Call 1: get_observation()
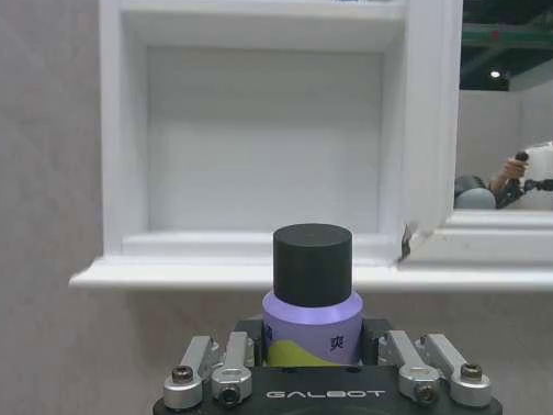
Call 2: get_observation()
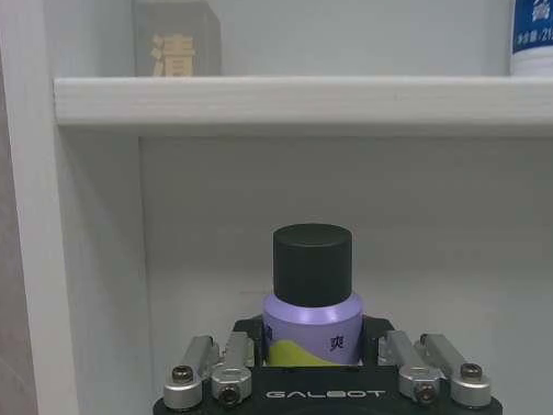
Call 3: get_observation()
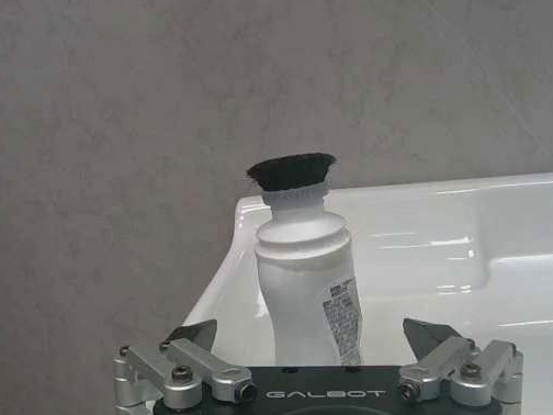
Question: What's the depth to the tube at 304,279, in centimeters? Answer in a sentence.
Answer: The tube at 304,279 sits about 16.8 cm away.

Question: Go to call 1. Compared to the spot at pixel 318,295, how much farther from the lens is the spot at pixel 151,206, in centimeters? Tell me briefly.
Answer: 32.6 cm, approximately.

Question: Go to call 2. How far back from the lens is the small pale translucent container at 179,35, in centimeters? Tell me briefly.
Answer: Estimated at 19.4 cm.

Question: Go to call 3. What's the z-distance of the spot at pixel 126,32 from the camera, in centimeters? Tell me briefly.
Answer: About 39.0 cm from the camera.

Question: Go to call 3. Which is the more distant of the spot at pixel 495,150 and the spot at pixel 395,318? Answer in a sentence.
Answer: That would be the spot at pixel 495,150.

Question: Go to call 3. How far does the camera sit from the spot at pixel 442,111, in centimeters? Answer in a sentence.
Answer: I'd say 36.5 cm.

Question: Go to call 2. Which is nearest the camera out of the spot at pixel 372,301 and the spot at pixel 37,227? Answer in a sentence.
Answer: The spot at pixel 37,227 is closer to the camera.

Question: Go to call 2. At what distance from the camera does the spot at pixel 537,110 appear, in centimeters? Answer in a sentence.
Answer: The camera is 15.8 cm from the spot at pixel 537,110.

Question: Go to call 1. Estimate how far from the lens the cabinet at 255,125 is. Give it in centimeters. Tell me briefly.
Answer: Roughly 49.9 cm from the viewpoint.

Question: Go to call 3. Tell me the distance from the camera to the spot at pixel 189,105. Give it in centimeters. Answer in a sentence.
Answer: Its depth is about 40.1 cm.

